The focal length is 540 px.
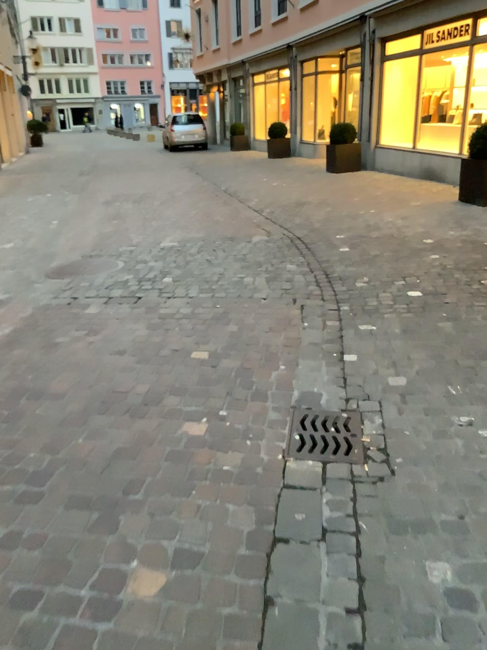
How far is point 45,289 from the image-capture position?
4496 mm

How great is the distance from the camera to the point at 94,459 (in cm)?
218

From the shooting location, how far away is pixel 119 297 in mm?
4203

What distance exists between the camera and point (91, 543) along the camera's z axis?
5.72 ft

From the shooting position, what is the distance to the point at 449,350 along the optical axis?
3.11m

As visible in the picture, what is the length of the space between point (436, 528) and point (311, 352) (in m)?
1.50

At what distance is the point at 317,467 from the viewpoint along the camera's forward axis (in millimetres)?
2148

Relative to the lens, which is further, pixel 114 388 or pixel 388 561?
pixel 114 388

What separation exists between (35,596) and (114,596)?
226 mm

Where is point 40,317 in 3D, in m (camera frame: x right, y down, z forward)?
(-1.43, 0.00, 3.84)

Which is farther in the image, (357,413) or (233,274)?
(233,274)

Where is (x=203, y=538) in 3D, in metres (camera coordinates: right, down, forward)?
(-0.13, 0.72, 1.77)

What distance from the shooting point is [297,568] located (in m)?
1.65

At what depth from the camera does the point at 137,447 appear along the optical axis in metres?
2.27

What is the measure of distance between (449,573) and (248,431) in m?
1.01

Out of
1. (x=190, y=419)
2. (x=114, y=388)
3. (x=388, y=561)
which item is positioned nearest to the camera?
(x=388, y=561)

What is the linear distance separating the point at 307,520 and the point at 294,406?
80 centimetres

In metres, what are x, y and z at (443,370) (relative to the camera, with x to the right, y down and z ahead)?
(1.07, 0.28, 2.88)

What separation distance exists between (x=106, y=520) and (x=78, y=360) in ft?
4.61

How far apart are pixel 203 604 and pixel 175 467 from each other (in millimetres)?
667

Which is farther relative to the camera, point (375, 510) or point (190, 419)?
point (190, 419)

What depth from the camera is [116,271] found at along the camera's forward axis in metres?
4.87

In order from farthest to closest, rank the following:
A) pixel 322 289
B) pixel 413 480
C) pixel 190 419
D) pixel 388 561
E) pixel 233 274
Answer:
pixel 233 274 > pixel 322 289 > pixel 190 419 > pixel 413 480 > pixel 388 561
